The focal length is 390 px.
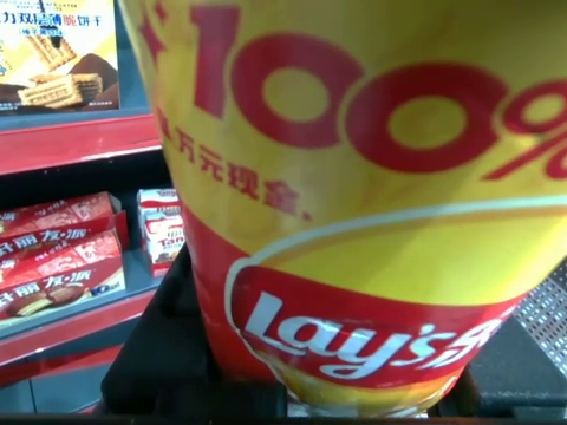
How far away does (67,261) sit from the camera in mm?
590

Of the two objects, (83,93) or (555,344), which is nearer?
(83,93)

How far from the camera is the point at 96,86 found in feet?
1.171

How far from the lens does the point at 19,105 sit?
0.342 metres

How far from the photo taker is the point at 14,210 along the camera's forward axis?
60.9 cm

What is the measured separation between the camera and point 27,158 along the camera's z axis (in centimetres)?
35.3

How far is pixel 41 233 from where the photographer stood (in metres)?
0.610

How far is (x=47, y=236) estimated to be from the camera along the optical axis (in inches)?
24.17

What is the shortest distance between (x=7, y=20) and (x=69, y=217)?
1.299 feet

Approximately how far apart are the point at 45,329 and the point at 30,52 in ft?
1.586

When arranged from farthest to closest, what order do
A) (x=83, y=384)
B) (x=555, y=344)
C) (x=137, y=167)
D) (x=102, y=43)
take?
(x=83, y=384), (x=137, y=167), (x=555, y=344), (x=102, y=43)

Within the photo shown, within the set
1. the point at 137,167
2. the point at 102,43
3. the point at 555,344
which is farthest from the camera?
the point at 137,167

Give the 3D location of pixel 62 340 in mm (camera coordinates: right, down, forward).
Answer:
(-369, 214, 649)

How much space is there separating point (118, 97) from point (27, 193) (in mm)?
377

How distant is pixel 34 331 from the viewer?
62.0cm

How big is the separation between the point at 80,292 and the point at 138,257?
0.389 feet

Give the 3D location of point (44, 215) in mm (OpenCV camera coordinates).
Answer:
(-380, 5, 618)

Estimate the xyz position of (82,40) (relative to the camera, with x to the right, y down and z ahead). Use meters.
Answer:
(-0.167, -0.143, 0.321)

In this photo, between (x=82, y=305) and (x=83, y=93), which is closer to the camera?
(x=83, y=93)

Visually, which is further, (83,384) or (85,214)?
(83,384)

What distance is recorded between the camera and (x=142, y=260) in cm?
72.6

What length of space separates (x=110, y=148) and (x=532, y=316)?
0.611 m

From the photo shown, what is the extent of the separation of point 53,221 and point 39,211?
1.11 inches
